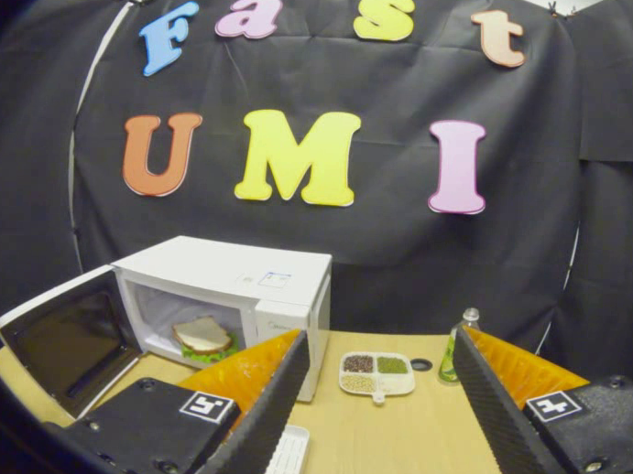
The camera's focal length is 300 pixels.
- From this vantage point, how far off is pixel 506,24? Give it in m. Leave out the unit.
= 0.574
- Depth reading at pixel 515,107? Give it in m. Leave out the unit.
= 0.639
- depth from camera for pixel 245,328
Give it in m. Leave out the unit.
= 0.464
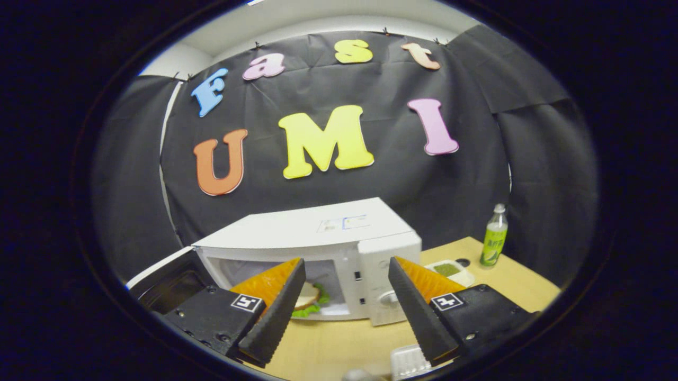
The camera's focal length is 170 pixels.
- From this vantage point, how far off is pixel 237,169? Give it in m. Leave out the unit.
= 0.605
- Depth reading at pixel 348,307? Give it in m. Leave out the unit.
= 0.249
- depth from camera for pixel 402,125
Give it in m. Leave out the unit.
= 0.592
